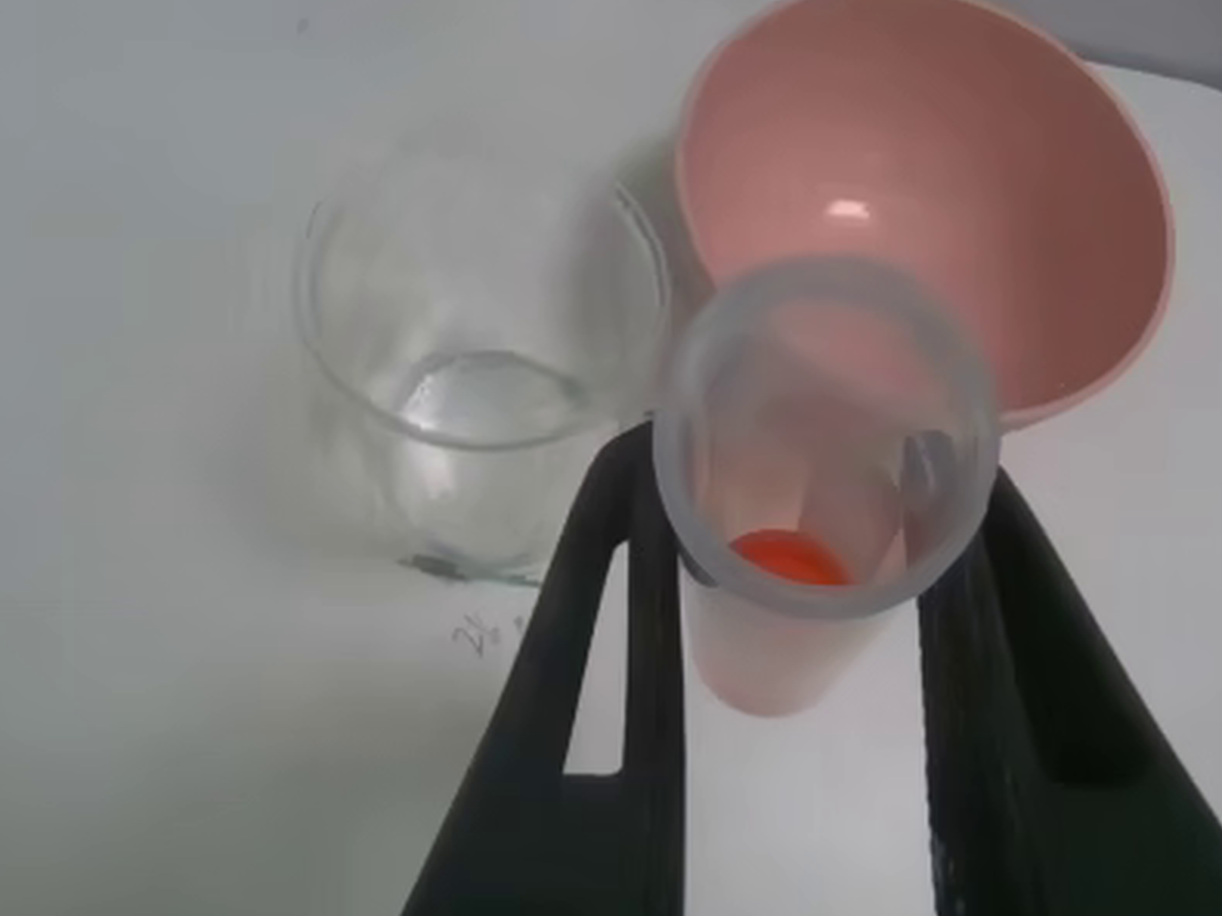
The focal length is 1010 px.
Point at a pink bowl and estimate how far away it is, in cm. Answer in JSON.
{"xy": [907, 137], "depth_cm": 34.7}
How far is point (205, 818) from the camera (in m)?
0.27
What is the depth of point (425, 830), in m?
0.28
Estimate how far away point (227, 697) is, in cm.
27.9
